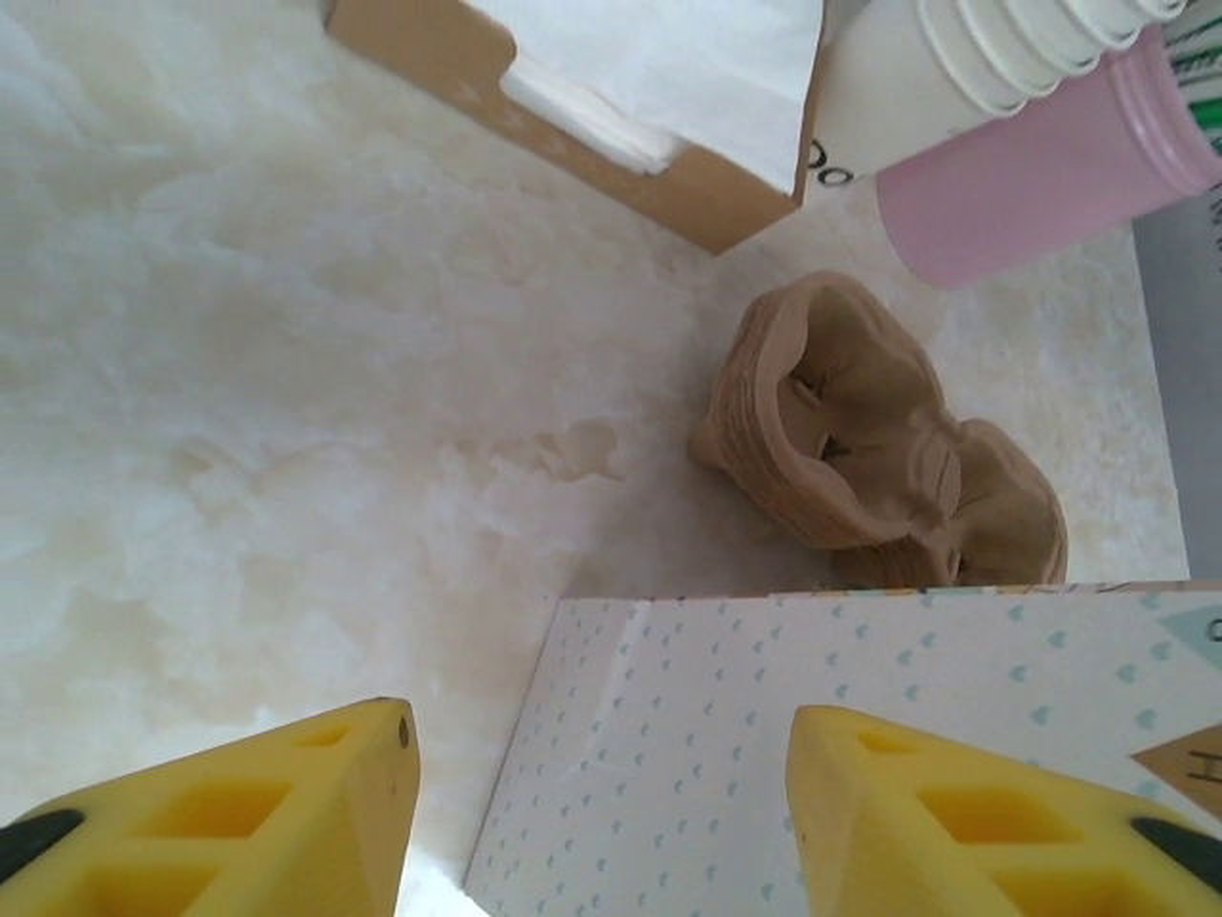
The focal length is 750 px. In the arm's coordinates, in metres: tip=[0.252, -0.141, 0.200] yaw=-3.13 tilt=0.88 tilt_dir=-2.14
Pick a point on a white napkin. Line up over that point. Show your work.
White napkin: at (707, 71)
Spot straight below the gripper: (285, 678)
Gap right in the image ~ 0.138 m
Gap up in the image ~ 0.261 m
Image right, in the arm's axes = (cos(yaw), sin(yaw)) = (cos(-3.13), sin(-3.13)) = (-1.000, -0.012)
Image up, in the arm's axes = (-sin(yaw), cos(yaw)) = (0.012, -1.000)
Move = gap right * image right + gap up * image up = 0.138 * (-1.000, -0.012) + 0.261 * (0.012, -1.000) = (-0.135, -0.263) m
New position = tip + move = (0.252, -0.141) + (-0.135, -0.263) = (0.117, -0.404) m
Distance to move = sqrt((-0.135)**2 + (-0.263)**2) = 0.296 m
Lined up to begin with (within 0.02 m)? 0.296 >= 0.02, so no
